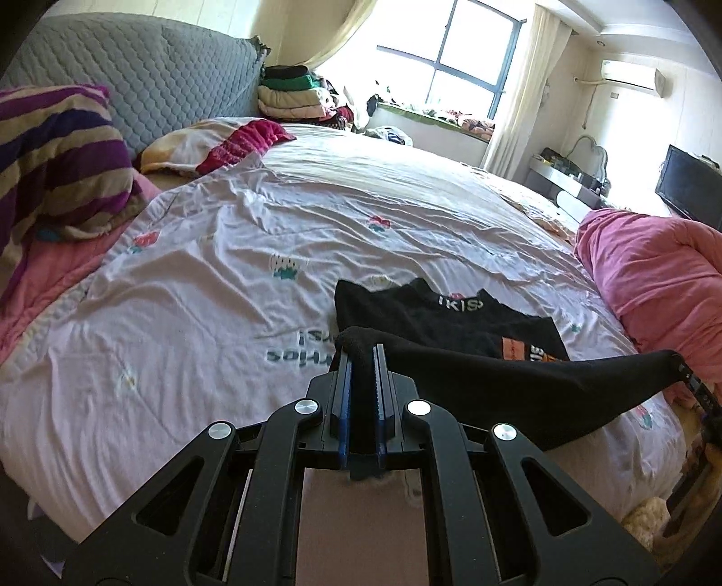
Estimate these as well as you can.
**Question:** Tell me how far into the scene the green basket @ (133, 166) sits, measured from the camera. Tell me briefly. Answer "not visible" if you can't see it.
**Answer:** not visible

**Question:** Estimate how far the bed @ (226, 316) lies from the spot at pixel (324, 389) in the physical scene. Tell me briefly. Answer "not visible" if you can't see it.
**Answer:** The spot at pixel (324, 389) and the bed @ (226, 316) are 277 mm apart.

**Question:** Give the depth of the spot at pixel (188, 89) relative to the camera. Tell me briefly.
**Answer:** Looking through the camera, the spot at pixel (188, 89) is about 741 mm away.

